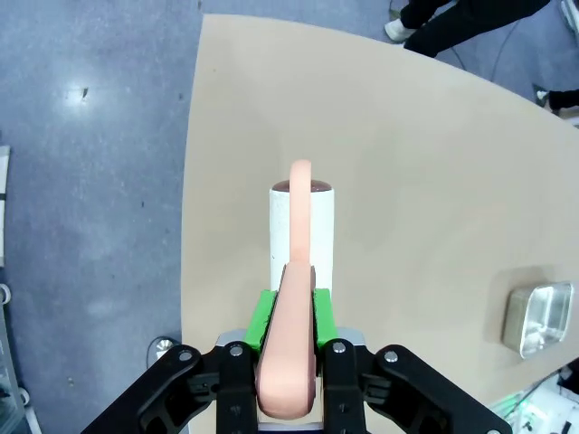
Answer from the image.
The z-distance from the camera to the spot at (389, 325) is 0.415 metres.
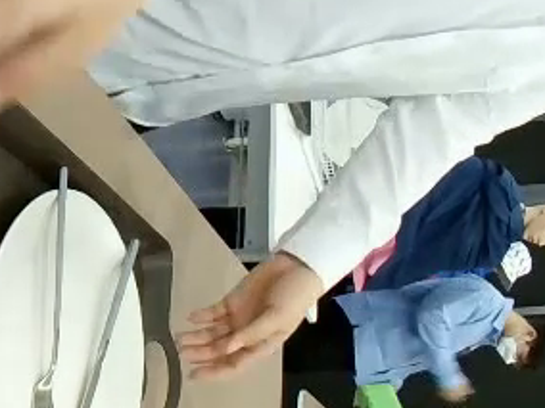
The z-distance from the camera to the spot at (169, 182) is 0.794 metres.
